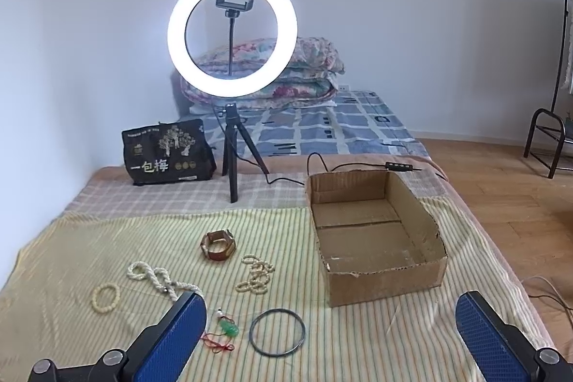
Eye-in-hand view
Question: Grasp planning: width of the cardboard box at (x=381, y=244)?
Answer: 18.2 cm

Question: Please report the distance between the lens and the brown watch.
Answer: 47.3 cm

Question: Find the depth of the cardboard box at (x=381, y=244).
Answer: 46.6 cm

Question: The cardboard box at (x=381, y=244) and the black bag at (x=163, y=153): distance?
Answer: 53.6 cm

